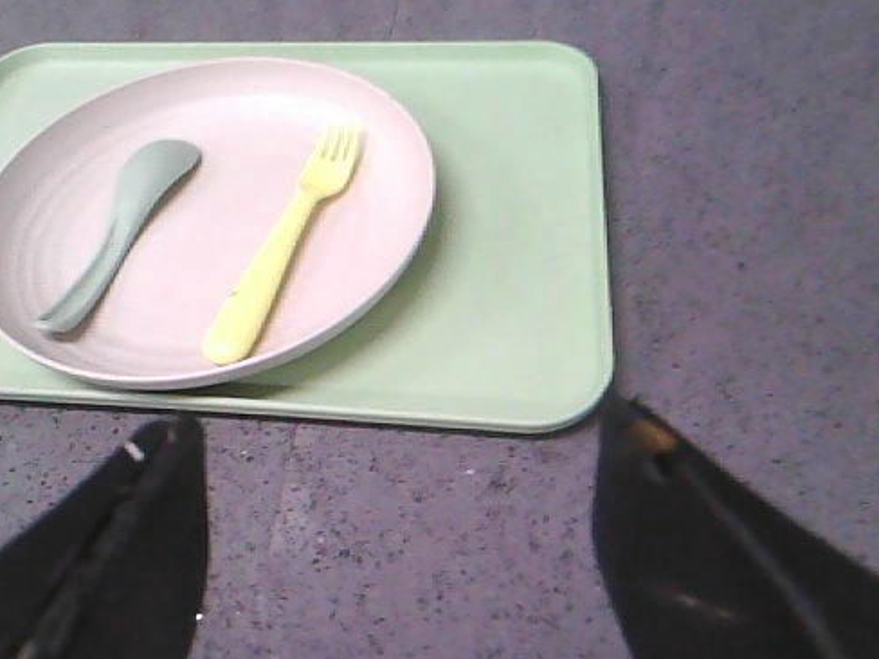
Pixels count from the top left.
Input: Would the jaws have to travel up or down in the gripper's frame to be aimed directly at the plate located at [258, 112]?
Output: The gripper should go down.
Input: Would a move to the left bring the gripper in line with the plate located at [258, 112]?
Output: yes
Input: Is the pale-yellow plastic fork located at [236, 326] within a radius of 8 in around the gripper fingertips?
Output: no
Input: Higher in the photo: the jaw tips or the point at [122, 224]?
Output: The point at [122, 224] is higher in the photo.
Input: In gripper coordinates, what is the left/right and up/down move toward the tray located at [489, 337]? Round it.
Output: It's 4 cm right and 10 cm down in the gripper's frame.
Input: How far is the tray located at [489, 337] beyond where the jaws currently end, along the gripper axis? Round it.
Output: Estimated 24 cm.
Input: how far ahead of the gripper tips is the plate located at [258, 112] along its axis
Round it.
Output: Roughly 39 cm.
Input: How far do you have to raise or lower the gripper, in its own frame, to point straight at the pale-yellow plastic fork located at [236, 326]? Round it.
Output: Shift 10 cm down.
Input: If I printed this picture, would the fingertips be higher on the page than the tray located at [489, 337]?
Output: No.
